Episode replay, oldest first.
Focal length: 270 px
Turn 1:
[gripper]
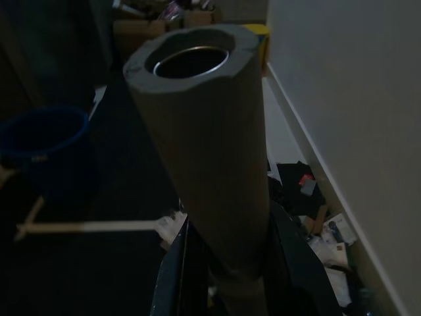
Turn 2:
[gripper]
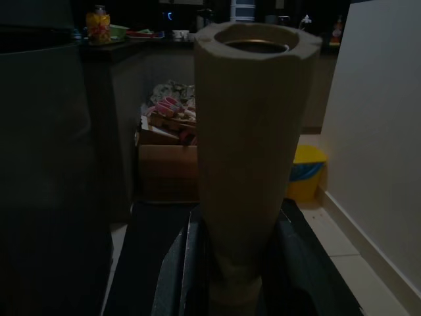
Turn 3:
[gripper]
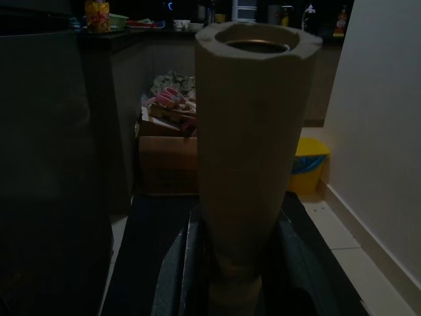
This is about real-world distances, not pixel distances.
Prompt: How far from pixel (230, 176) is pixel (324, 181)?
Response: The straight-line distance between pixel (324, 181) and pixel (230, 176) is 146 cm.

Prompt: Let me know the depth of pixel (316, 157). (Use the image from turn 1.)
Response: Pixel (316, 157) sits 103 cm from the camera.

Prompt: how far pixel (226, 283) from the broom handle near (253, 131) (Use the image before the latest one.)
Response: A straight line from pixel (226, 283) to the broom handle near (253, 131) would be 5 cm long.

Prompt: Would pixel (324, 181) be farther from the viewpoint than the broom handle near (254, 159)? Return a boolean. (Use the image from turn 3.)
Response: True

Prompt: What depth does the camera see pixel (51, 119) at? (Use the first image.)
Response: Along the camera's viewing axis, pixel (51, 119) is 96 cm out.

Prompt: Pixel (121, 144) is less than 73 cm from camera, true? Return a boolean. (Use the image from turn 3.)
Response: False

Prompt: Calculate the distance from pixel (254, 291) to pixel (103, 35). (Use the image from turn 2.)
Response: distance from pixel (254, 291) to pixel (103, 35) is roughly 181 cm

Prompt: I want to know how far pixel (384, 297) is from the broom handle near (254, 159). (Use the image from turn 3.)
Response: In the real scene, pixel (384, 297) and the broom handle near (254, 159) are separated by 115 cm, point to point.

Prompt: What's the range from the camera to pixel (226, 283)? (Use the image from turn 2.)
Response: The distance from the camera to pixel (226, 283) is 9 cm.

